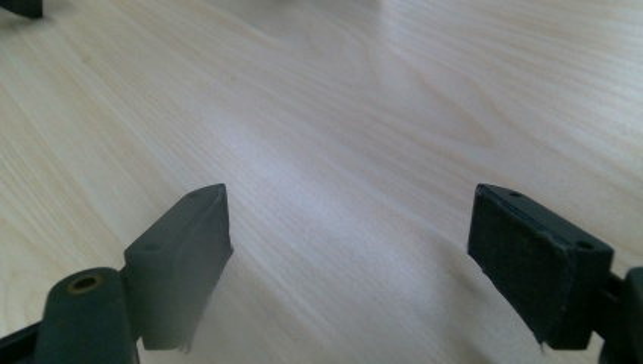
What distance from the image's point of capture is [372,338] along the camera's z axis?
109mm

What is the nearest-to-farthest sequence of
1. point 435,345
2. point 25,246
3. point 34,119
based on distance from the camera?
point 435,345
point 25,246
point 34,119

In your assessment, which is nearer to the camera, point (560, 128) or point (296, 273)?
point (296, 273)

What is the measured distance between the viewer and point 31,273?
130 millimetres

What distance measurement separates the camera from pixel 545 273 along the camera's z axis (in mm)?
69

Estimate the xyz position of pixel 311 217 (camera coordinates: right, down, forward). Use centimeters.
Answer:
(-0.4, 1.4, 13.1)

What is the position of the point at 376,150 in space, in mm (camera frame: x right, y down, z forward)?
(24, -13, 143)

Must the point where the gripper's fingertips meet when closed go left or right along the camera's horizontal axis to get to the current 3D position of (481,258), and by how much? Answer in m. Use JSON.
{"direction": "right", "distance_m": 0.039}

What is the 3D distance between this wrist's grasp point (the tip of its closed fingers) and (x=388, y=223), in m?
0.025

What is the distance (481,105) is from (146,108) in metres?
0.164

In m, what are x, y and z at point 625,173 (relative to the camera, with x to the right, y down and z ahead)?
(0.120, -0.003, 0.129)

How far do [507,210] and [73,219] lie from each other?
0.163 metres

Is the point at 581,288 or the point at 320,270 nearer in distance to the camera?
the point at 581,288

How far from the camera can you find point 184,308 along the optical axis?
6.9 cm

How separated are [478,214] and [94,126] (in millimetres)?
178

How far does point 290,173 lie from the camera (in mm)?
141

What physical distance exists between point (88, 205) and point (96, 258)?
27mm

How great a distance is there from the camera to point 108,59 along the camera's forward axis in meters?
0.191

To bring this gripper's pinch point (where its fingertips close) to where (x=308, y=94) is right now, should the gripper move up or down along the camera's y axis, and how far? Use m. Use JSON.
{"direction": "up", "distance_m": 0.049}

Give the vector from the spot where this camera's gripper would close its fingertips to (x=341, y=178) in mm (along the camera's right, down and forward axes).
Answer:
(0, -8, 26)

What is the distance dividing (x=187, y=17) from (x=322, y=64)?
0.326 ft

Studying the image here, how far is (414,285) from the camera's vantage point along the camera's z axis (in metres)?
0.116

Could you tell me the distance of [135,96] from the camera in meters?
0.173

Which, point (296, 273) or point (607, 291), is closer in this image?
point (607, 291)

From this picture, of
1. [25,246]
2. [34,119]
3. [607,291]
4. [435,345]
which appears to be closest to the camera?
[607,291]

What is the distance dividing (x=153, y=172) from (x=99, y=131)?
4.4 cm

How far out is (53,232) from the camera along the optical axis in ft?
0.452
